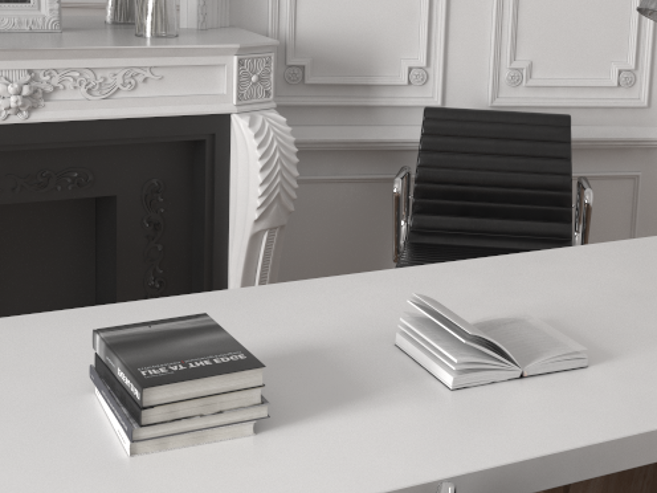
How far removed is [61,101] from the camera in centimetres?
320

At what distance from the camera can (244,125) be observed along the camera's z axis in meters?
3.36

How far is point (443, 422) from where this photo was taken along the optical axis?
189 cm

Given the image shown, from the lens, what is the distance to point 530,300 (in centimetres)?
246

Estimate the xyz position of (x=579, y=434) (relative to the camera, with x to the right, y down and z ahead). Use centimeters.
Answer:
(39, 29, 185)

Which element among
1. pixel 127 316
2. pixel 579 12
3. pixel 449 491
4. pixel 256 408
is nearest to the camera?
pixel 449 491

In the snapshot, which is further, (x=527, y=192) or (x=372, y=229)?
(x=372, y=229)

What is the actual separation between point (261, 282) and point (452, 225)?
637mm

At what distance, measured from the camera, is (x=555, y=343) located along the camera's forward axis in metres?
2.13

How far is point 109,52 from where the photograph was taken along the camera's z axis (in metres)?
3.20

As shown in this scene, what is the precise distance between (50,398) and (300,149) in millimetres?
2018

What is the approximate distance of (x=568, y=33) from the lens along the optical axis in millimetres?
3939

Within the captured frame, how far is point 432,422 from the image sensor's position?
1.89 m

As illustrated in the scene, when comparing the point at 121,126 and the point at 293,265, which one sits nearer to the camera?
the point at 121,126

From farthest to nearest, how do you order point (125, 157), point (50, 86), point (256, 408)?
point (125, 157)
point (50, 86)
point (256, 408)

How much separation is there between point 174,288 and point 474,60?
125 centimetres

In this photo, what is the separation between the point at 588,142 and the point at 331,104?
0.92 meters

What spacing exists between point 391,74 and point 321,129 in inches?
11.7

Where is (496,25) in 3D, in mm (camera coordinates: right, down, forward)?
(563, -743, 3880)

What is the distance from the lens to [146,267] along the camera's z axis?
3562mm

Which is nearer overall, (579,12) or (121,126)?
(121,126)

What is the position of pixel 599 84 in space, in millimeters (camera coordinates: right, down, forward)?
(945, -562, 3997)

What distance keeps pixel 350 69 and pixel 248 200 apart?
2.34 ft
